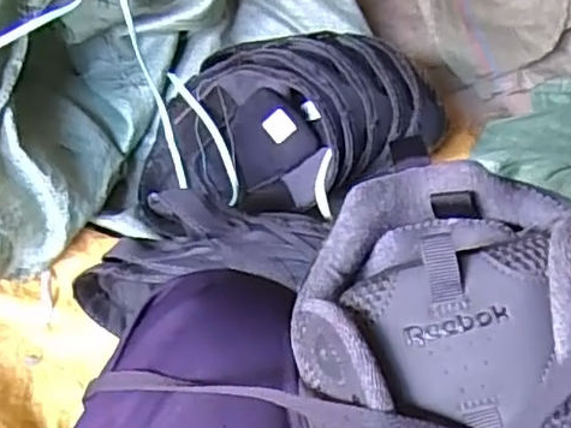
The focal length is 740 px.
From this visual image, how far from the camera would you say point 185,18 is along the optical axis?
80.7 centimetres

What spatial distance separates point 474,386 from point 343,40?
556 mm

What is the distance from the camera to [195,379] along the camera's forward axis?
28.8 cm

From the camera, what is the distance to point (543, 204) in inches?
11.33

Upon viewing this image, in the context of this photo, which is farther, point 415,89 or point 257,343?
point 415,89

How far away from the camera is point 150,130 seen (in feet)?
2.666

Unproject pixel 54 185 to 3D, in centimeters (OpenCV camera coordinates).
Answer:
(-22.4, -2.7, 71.1)

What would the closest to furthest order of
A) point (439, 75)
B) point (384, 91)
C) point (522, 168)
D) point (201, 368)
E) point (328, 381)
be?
point (328, 381), point (201, 368), point (384, 91), point (522, 168), point (439, 75)

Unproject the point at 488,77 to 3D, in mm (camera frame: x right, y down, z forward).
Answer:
(242, -163, 879)

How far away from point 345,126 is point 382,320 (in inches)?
18.49

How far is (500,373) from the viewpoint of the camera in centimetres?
23.7

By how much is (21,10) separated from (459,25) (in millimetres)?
513

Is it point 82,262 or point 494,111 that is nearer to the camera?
point 82,262

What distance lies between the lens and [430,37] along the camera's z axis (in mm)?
904

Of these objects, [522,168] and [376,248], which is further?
[522,168]

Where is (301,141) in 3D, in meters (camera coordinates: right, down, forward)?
(0.016, -0.077, 0.774)

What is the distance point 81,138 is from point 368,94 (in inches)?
12.24

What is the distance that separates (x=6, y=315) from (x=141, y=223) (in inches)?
6.33

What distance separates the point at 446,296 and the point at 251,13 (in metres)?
0.695

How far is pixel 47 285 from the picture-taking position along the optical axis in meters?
0.734

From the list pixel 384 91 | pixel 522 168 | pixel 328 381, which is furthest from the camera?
pixel 522 168

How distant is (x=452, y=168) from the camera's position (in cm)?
28.3

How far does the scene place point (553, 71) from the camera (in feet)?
2.937
